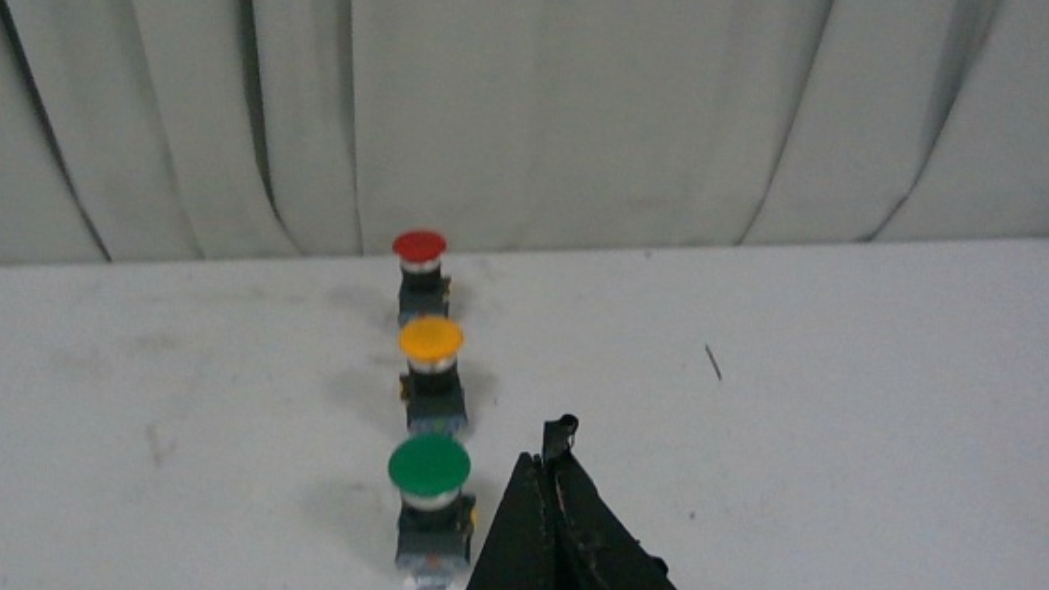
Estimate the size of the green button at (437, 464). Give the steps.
Real span ≈ 3.6 cm
Edges: (389, 464), (469, 464)
Apparent span = 469 − 389 = 80 px
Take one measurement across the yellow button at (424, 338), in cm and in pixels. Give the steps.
Real span ≈ 3.5 cm
Edges: (400, 338), (461, 338)
Apparent span = 461 − 400 = 61 px
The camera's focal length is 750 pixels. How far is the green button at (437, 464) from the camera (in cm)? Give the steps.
Depth = focal length × real span ÷ apparent span = 750 × 3.6 ÷ 80 = 33.8 cm
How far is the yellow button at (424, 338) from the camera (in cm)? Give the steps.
Depth = focal length × real span ÷ apparent span = 750 × 3.5 ÷ 61 = 43.0 cm
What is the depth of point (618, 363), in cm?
52.0
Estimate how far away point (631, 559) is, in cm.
7.6
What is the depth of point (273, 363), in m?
0.53
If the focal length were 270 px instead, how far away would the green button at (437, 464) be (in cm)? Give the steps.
Depth = focal length × real span ÷ apparent span = 270 × 3.6 ÷ 80 = 12.2 cm
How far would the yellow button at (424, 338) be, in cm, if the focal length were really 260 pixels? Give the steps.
Depth = focal length × real span ÷ apparent span = 260 × 3.5 ÷ 61 = 14.9 cm
